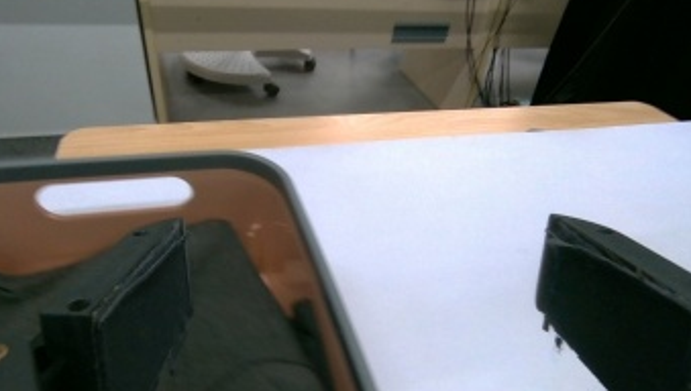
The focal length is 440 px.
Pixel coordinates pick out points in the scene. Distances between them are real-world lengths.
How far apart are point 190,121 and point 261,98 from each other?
33.3 cm

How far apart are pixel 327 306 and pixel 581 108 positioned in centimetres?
60.0

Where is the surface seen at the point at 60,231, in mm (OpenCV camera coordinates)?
(-170, 21, 251)

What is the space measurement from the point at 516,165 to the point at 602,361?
1.328 feet

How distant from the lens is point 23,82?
119.7cm

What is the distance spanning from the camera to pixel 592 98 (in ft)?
4.869

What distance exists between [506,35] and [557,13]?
0.201 metres

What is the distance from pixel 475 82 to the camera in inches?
69.07

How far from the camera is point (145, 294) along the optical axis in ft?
0.245

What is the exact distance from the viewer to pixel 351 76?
2131 mm

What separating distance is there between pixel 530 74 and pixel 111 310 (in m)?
2.286

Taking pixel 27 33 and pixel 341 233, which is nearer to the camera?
pixel 341 233

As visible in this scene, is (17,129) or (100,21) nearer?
(100,21)

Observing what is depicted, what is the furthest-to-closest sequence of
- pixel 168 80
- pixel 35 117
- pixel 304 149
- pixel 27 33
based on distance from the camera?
pixel 168 80, pixel 35 117, pixel 27 33, pixel 304 149

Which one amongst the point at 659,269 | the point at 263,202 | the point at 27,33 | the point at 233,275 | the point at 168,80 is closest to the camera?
the point at 659,269

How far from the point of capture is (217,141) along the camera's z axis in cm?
46.4

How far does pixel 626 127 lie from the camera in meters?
0.573

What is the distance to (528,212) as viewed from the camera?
40.2cm

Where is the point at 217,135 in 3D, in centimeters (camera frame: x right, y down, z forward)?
(-14.0, -6.5, 47.4)

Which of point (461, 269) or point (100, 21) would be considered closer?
point (461, 269)

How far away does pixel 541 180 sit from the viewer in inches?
17.64

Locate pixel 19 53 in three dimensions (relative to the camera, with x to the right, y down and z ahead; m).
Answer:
(-0.887, -0.386, 1.153)

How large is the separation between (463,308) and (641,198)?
0.260m
